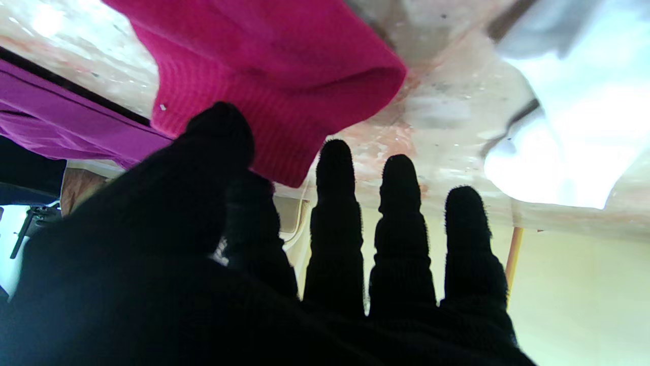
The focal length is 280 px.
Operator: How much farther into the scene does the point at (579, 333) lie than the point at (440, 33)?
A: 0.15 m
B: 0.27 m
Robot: B: 0.27 m
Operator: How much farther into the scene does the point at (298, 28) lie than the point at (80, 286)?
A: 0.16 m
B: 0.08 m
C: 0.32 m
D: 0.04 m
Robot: D: 0.04 m
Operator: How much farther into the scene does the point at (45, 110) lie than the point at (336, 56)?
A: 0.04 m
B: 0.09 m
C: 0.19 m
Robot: B: 0.09 m
